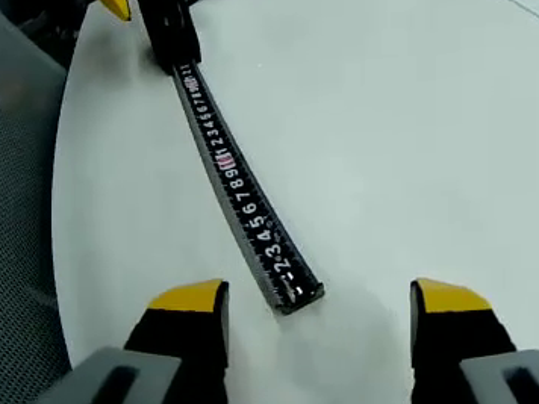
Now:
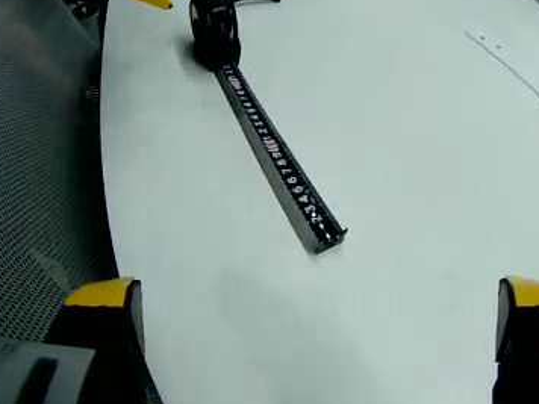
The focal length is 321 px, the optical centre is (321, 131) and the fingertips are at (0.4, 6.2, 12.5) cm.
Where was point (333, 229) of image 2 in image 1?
[306, 280]
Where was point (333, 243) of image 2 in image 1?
[307, 300]
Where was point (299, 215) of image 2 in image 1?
[256, 260]
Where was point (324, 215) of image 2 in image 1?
[293, 259]
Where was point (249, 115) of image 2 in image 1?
[201, 123]
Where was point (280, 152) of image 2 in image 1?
[237, 168]
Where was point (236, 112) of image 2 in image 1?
[190, 121]
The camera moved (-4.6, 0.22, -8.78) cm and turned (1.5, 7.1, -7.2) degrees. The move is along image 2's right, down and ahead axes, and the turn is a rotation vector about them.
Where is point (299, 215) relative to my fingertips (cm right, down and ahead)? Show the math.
Same point in image 1: (256, 260)
Lens distortion: small
Corrected for the turn = (256, 260) rotated by (-1.5, -7.1, 7.2) degrees = (195, 263)
Disparity in x = 195 - 299 = -104 px
Pixels from centre = 195 - 321 = -126 px
Depth = (focal length * move right - pixels from centre * move ahead) / disparity = (321 * (-4.6) - (-126) * (-8.78)) / (-104) = (-1476.6 - 1106.28) / (-104) = -2582.88 / (-104) = 24.8 cm
Right of the camera ~ -1.8 cm
Down from the camera ~ 6.7 cm
Offset = (right, down, depth) - fingertips = (-1.8, 6.7, 24.8) - (0.4, 6.2, 12.5) = (-2.2, 0.5, 12.3) cm
Between the fingers? no
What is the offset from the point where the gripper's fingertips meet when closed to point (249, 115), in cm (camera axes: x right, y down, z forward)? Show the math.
Same point in image 1: (201, 123)
Lens distortion: small
Corrected for the turn = (201, 123) rotated by (-1.5, -7.1, 7.2) degrees = (155, 113)
Disparity in x = 155 - 249 = -94 px
Pixels from centre = 155 - 321 = -166 px
Depth = (focal length * move right - pixels from centre * move ahead) / disparity = (321 * (-4.6) - (-166) * (-8.78)) / (-94) = (-1476.6 - 1457.48) / (-94) = -2934.08 / (-94) = 31.2 cm
Right of the camera ~ -7.2 cm
Down from the camera ~ -1.6 cm
Offset = (right, down, depth) - fingertips = (-7.2, -1.6, 31.2) - (0.4, 6.2, 12.5) = (-7.6, -7.8, 18.7) cm
Between the fingers? no
